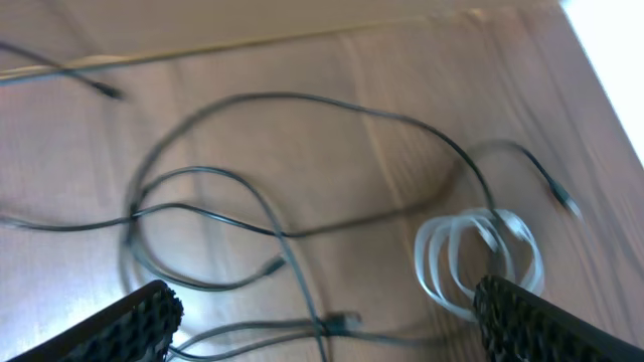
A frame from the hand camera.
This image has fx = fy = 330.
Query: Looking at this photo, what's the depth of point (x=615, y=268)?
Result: ~38.0 cm
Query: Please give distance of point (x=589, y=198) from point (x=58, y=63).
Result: ~61.1 cm
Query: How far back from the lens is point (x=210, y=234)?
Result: ~31.4 cm
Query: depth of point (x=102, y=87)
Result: ~33.0 cm
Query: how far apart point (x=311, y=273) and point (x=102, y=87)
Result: ~28.3 cm
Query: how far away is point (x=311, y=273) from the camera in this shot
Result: ~32.1 cm
